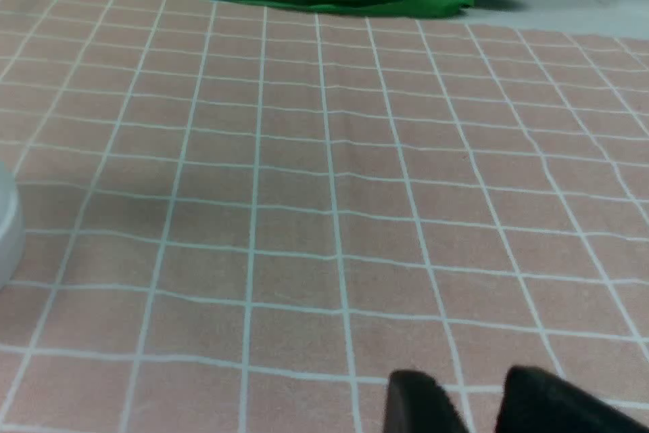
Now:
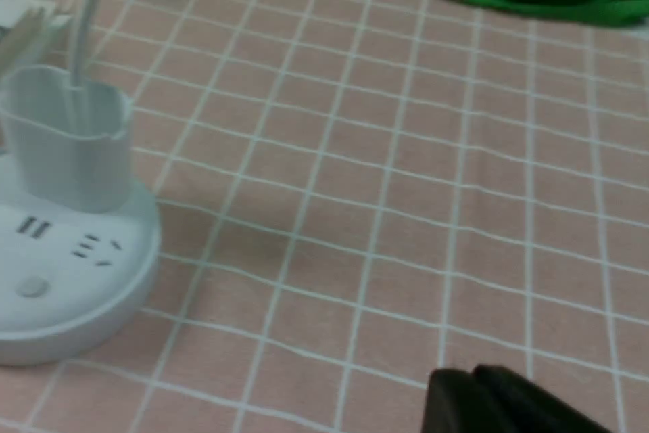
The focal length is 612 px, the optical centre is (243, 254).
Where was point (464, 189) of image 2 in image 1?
[334, 144]
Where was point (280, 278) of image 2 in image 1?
[164, 236]
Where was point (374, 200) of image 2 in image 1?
[249, 161]
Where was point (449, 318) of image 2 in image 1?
[344, 249]
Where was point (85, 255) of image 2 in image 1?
out of view
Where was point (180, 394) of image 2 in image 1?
[62, 357]
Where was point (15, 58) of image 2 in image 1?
out of view
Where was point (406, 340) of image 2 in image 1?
[305, 272]
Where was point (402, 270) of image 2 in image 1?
[289, 214]
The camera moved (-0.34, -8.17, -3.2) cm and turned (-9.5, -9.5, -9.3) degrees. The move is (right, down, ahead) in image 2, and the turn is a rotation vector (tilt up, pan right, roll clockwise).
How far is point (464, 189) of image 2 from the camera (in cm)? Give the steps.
Same point in image 1: (334, 144)
Lens distortion: small
Corrected for the turn = (334, 144) rotated by (9.5, 9.5, 9.3) degrees = (475, 55)
Parallax in y = 55 - 189 = -134 px
Pixels from centre = 55 - 254 = -199 px
Depth = (focal length · move down - pixels from centre · move ahead) / parallax = (612 · (-8.17) - (-199) · (-3.2)) / (-134) = (-5000.04 - 636.8) / (-134) = -5636.84 / (-134) = 42.1 cm
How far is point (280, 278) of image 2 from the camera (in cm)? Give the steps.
Same point in image 1: (164, 236)
Lens distortion: small
Corrected for the turn = (164, 236) rotated by (9.5, 9.5, 9.3) degrees = (277, 129)
Parallax in y = 129 - 278 = -149 px
Pixels from centre = 129 - 254 = -125 px
Depth = (focal length · move down - pixels from centre · move ahead) / parallax = (612 · (-8.17) - (-125) · (-3.2)) / (-149) = (-5000.04 - 400) / (-149) = -5400.04 / (-149) = 36.2 cm
